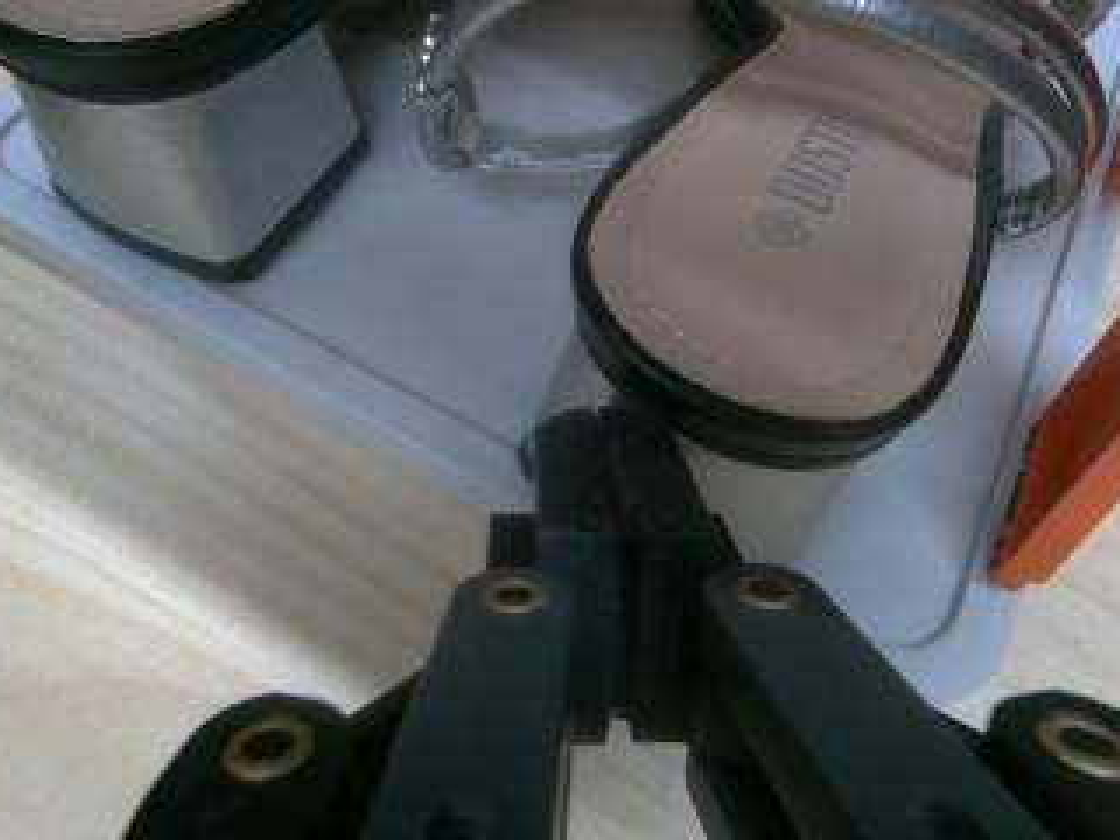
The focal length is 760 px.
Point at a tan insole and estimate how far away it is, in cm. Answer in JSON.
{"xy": [782, 229], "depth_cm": 9.6}
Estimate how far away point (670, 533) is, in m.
0.076
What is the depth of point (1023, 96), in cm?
11.3
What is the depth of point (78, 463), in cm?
14.8
